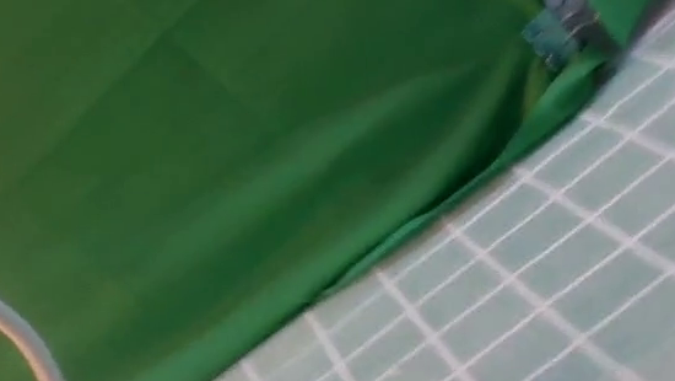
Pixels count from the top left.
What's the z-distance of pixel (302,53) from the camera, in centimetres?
63.0 cm
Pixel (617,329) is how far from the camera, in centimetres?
46.9 cm
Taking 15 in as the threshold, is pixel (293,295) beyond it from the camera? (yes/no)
Yes
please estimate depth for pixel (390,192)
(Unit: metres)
0.655 m
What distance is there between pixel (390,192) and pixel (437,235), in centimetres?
4.2 cm
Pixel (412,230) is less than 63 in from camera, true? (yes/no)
Yes
